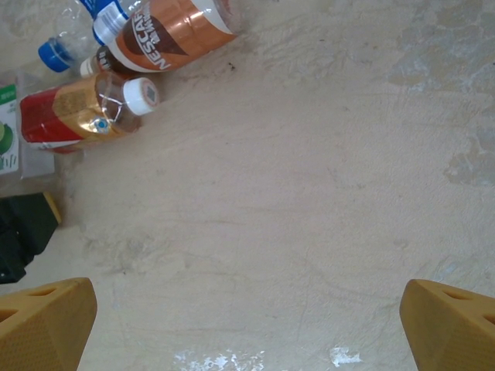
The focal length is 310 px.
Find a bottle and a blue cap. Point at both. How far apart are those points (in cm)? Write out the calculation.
Bottle: pixel (74, 116), depth: about 26.2 cm
Blue cap: pixel (52, 53), depth: about 31.1 cm
Difference across the image: about 9.1 cm
Depth difference = 31.1 - 26.2 = 4.9 cm
Total distance = sqrt(difference across the image^2 + depth difference^2) = sqrt(9.1^2 + 4.9^2) = 10.3 cm
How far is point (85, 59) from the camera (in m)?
0.313
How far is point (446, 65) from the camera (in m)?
0.220
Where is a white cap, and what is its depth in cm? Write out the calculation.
Pixel: (141, 96)
Edge pixels: (135, 79), (148, 113)
Apparent span = sqrt((148 - 135)^2 + (113 - 79)^2) = 36 px
True span: about 3.0 cm
Distance from the camera = focal length * true span / apparent span = 310 * 3.0 / 36 = 25.8 cm
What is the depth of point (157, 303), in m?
0.279
